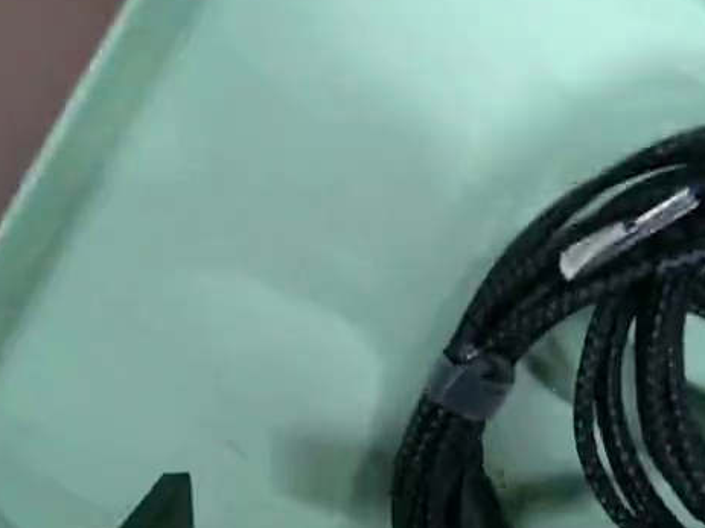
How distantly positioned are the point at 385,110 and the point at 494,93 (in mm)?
33

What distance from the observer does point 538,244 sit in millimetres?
164

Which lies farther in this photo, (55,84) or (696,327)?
(696,327)

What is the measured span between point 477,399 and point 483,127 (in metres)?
0.079

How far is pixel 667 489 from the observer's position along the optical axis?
0.581 feet

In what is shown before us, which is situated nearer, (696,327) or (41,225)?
(41,225)

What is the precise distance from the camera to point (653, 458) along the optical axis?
0.161 m

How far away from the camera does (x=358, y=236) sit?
0.175 metres

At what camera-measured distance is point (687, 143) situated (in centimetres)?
16.7

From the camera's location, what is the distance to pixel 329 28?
0.560 feet

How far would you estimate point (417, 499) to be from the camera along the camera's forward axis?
16.6cm

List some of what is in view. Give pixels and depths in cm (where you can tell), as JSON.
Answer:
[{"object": "pale mint-green tray", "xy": [206, 280], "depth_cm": 17.1}, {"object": "black cable coils", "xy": [653, 370]}]

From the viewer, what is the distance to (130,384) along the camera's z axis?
17.0 centimetres

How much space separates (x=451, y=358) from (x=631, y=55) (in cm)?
10.6

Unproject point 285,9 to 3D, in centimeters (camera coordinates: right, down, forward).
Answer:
(-1.9, -7.1, 16.9)

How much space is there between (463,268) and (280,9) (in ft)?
0.296

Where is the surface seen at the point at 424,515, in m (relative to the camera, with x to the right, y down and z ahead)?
(0.021, 0.073, 0.166)
